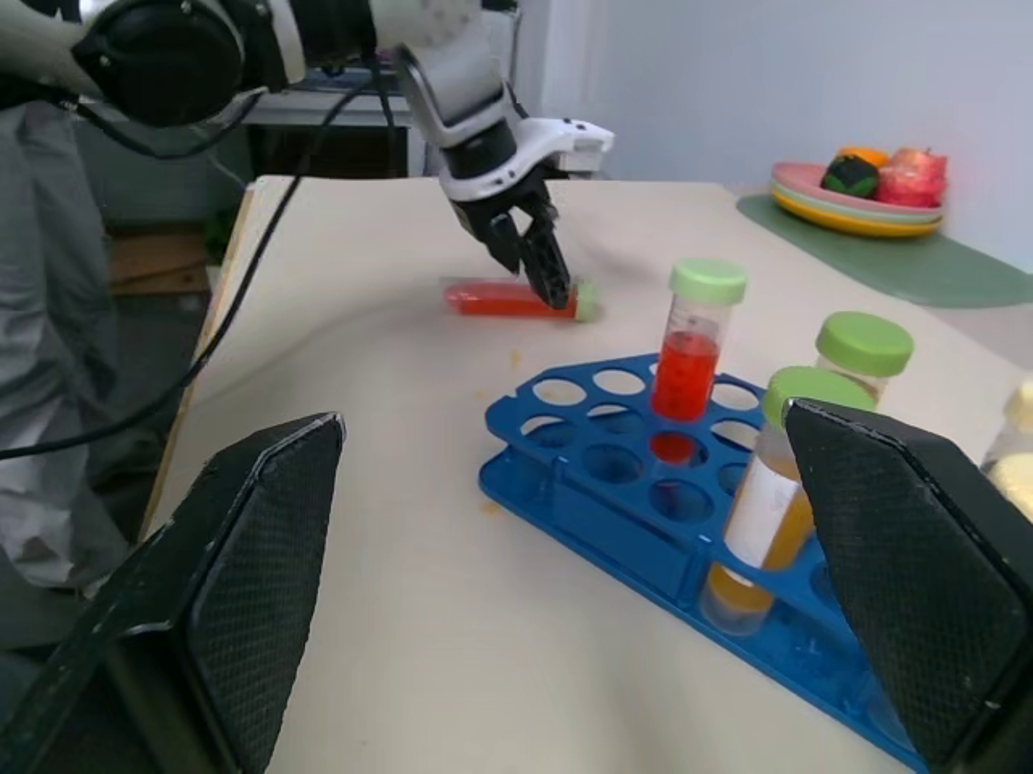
Input: What camera-frame translation would place the green cap at (x=869, y=345) exactly where the blue rack at (x=578, y=471) is (left/right, up/down, forward/back)?
Output: left by 10.7 centimetres / down by 5.4 centimetres / forward by 4.3 centimetres
Input: Which horizontal direction does the white label take toward the blue rack at (x=578, y=471) in this image, right or left?
Output: left
Input: Does the width of the white label fall short of 4 centimetres?
Output: yes
Input: in the picture, is the white label down or up relative to the green cap at (x=869, y=345)?
Output: down
